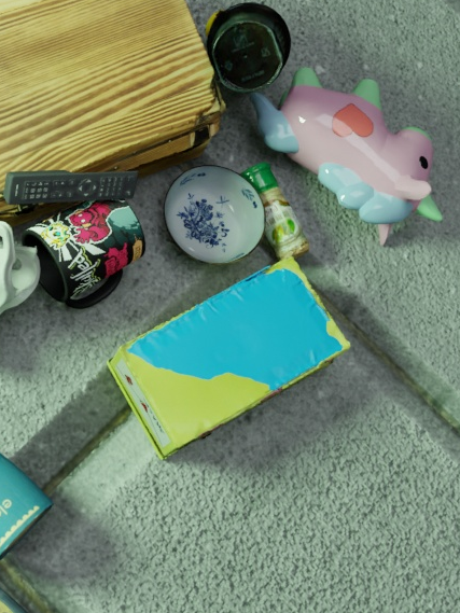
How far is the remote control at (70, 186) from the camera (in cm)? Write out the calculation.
Edges: (3, 189), (136, 185)
Physical size across the line of sight ≈ 13.0 cm
Apparent size = √((136 - 3)² + (189 - 185)²) = 133 px
Focal length ≈ 990 px
Depth = focal length · physical size / apparent size = 990 · 13.0 / 133 = 96.8 cm
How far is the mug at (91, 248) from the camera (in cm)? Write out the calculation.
Edges: (39, 279), (144, 235)
Physical size across the line of sight ≈ 11.8 cm
Apparent size = √((144 - 39)² + (279 - 235)²) = 114 px
Depth = focal length · physical size / apparent size = 990 · 11.8 / 114 = 102.5 cm
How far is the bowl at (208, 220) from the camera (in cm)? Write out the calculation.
Edges: (163, 213), (264, 213)
Physical size across the line of sight ≈ 11.0 cm
Apparent size = 264 - 163 = 101 px
Depth = focal length · physical size / apparent size = 990 · 11.0 / 101 = 107.8 cm
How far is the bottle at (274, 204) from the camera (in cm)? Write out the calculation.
Edges: (252, 165), (294, 257)
Physical size across the line of sight ≈ 11.2 cm
Apparent size = √((294 - 252)² + (257 - 165)²) = 101 px
Depth = focal length · physical size / apparent size = 990 · 11.2 / 101 = 109.8 cm
